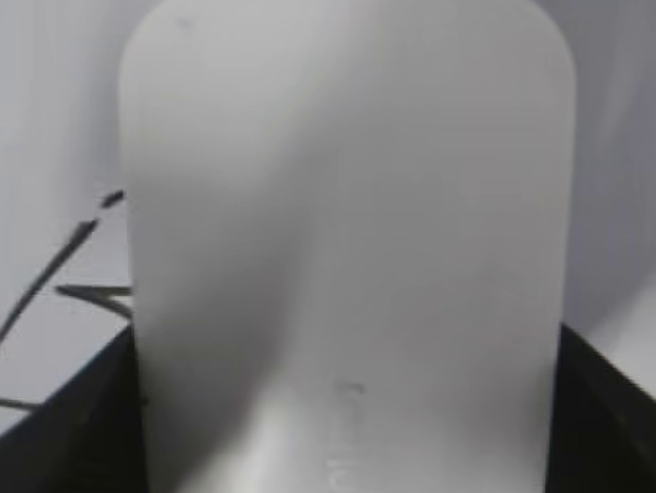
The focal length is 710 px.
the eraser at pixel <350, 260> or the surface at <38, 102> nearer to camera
The eraser at pixel <350, 260>
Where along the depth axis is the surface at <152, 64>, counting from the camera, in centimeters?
About 9.5cm
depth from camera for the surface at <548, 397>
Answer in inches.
About 4.0in
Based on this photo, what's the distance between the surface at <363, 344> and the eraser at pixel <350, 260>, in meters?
About 0.013m
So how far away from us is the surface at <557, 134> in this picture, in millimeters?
About 95mm
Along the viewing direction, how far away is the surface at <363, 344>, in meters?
About 0.103m
